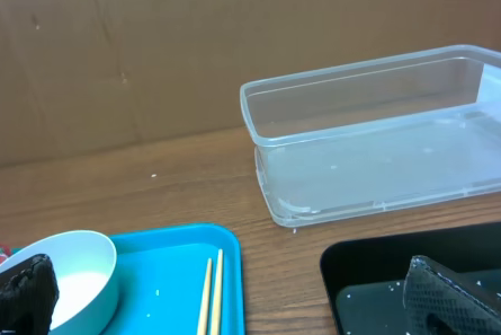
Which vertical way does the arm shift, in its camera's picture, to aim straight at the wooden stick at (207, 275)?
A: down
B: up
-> A: down
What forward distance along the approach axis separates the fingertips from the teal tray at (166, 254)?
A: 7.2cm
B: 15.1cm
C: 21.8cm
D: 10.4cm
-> C: 21.8cm
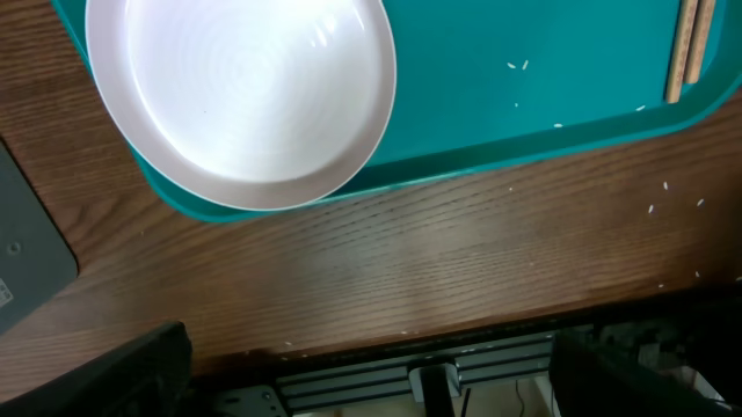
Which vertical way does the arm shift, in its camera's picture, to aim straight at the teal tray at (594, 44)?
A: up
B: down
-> A: up
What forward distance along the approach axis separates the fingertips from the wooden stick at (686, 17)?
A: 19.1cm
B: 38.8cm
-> A: 19.1cm
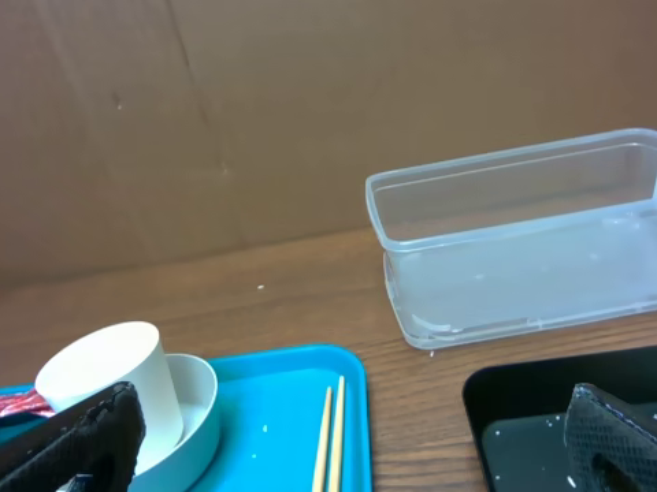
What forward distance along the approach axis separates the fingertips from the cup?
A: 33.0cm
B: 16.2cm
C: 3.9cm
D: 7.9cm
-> B: 16.2cm
